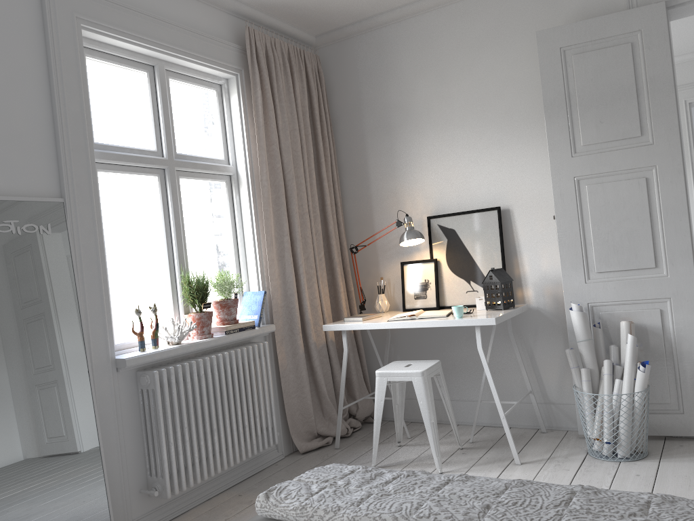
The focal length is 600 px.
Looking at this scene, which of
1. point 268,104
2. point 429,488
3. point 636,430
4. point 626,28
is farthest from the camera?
point 268,104

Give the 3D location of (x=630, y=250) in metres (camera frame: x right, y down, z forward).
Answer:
(1.56, -0.04, 3.30)

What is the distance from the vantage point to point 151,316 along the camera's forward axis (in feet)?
10.2

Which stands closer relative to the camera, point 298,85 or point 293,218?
point 293,218

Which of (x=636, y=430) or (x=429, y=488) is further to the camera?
(x=636, y=430)

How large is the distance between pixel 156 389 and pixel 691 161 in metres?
5.43

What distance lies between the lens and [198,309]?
321 centimetres

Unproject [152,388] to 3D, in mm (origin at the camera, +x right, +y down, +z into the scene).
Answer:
(-905, 605, 2800)

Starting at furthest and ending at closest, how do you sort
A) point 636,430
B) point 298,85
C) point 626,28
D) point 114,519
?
point 298,85
point 626,28
point 636,430
point 114,519

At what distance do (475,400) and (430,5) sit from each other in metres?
2.58

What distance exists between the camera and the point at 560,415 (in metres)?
3.64

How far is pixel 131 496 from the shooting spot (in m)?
2.77

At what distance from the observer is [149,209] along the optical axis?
3164 millimetres

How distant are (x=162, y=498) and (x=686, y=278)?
2919 mm

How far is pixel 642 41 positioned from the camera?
3.25 m

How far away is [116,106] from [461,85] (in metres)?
2.10

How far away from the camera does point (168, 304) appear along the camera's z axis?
321 cm

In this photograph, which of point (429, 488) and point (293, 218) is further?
point (293, 218)

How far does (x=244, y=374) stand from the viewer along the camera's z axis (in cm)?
332

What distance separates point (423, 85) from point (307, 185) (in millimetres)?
1021

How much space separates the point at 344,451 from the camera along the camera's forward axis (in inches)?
145

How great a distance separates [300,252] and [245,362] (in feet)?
2.68

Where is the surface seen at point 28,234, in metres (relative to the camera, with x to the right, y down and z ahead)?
(-1.29, -0.10, 2.44)
